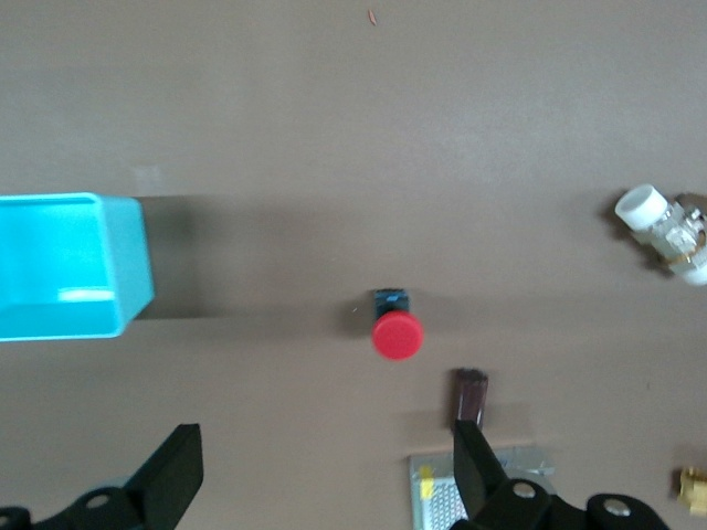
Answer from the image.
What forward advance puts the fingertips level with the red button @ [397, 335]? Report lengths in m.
0.158 m
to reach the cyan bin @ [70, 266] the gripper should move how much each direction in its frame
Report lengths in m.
left 0.248 m, up 0.046 m, forward 0.222 m
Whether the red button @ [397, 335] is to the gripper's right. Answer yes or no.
yes
